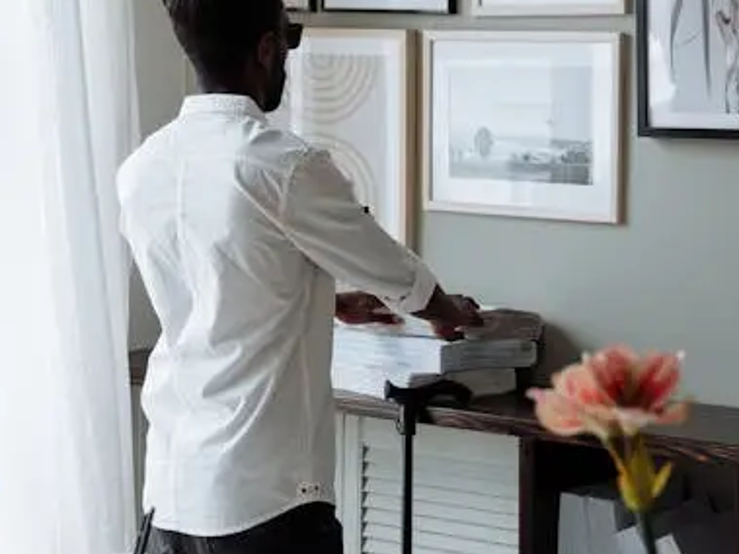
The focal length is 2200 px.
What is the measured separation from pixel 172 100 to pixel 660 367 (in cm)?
273

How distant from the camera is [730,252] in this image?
12.2 feet

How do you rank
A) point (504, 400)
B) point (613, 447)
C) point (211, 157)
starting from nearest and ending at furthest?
1. point (613, 447)
2. point (211, 157)
3. point (504, 400)

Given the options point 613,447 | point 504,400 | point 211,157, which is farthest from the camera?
point 504,400

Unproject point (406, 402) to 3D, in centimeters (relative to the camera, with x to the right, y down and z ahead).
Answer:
(6, 21, 375)

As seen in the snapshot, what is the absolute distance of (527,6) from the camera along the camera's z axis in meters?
3.93

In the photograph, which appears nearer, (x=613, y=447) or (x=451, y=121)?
(x=613, y=447)

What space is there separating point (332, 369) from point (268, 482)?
49 cm

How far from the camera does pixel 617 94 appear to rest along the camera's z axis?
12.6 ft

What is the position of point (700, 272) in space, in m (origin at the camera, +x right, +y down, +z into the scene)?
(0.57, -0.01, 3.76)

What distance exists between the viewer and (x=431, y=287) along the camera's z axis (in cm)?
338

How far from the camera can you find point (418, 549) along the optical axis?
153 inches

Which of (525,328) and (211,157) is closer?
(211,157)

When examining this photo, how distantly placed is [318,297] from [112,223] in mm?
906

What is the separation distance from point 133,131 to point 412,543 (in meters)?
0.95

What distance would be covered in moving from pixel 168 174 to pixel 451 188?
950mm

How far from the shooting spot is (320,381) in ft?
11.0

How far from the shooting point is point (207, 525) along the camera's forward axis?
330 cm

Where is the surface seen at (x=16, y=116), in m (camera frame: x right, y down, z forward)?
(-0.69, -0.31, 4.27)

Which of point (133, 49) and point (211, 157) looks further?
point (133, 49)

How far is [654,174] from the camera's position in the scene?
12.5 ft

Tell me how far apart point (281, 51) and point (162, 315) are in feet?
1.46

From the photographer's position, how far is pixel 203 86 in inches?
130
